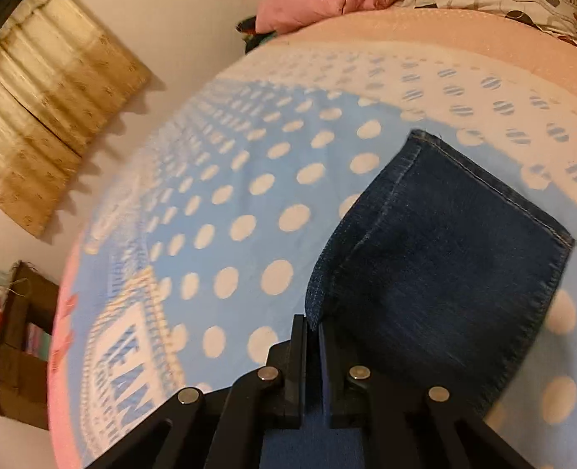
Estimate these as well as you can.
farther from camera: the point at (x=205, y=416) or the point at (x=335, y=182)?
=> The point at (x=335, y=182).
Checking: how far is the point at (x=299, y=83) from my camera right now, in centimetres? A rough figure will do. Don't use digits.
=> Forty-two centimetres.
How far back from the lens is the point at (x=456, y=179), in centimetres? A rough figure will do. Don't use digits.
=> Fifteen centimetres.
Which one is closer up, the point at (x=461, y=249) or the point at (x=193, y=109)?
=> The point at (x=461, y=249).
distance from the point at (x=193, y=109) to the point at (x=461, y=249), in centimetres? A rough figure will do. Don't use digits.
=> Eighty-five centimetres.
